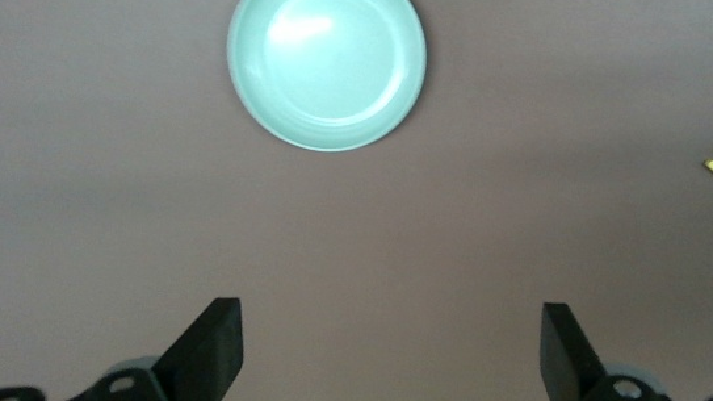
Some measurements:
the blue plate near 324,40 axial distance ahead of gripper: 38.9cm
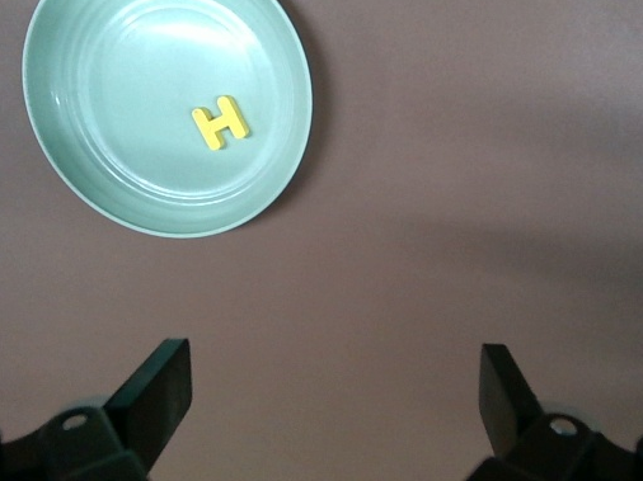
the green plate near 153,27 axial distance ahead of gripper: 18.9cm
